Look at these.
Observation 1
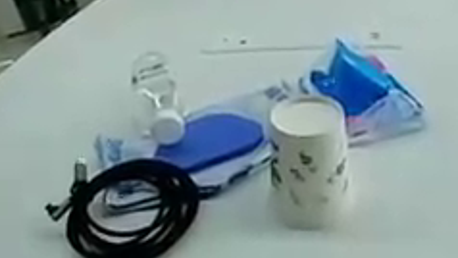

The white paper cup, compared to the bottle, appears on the right side in the image.
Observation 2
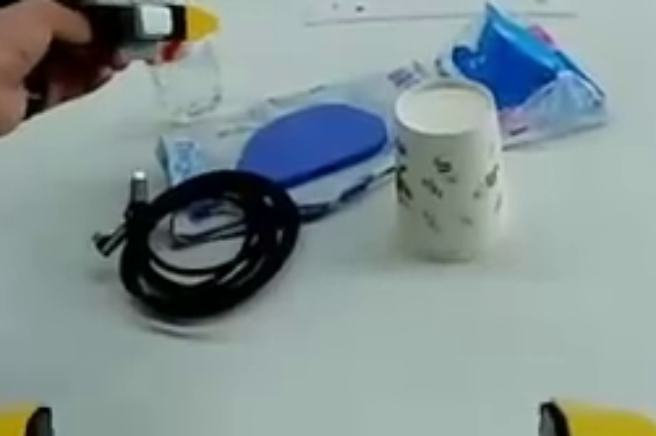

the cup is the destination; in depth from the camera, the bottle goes closer
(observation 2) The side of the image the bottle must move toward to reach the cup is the right.
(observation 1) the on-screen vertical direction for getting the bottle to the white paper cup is down
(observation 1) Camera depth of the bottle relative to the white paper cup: farther.
